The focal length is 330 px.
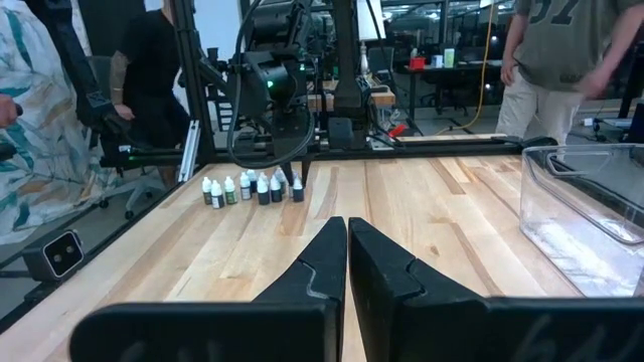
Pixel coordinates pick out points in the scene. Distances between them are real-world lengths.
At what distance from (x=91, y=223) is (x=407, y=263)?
2904 mm

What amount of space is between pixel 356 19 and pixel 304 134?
356mm

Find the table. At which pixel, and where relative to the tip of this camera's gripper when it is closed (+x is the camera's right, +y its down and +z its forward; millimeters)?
[483,216], offset (229, 33, 370)

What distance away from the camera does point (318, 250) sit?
0.080m

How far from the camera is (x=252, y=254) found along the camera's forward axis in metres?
0.424

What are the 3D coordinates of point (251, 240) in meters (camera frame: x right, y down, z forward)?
(-0.096, 0.083, 0.457)

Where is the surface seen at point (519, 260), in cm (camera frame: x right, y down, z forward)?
(23.3, 9.3, 37.9)

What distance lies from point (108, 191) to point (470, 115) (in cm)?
429.5

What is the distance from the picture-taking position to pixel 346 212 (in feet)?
1.703

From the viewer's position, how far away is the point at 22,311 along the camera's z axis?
345 mm

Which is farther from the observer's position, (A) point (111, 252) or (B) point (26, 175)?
(B) point (26, 175)

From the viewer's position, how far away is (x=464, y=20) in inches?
156.19

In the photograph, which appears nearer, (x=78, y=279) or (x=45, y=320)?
(x=45, y=320)

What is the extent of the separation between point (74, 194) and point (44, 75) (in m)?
0.972

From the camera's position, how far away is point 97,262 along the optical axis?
0.423 meters

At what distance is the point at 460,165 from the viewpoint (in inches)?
26.94

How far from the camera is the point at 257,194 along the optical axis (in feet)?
1.979

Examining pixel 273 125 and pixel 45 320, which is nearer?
pixel 45 320
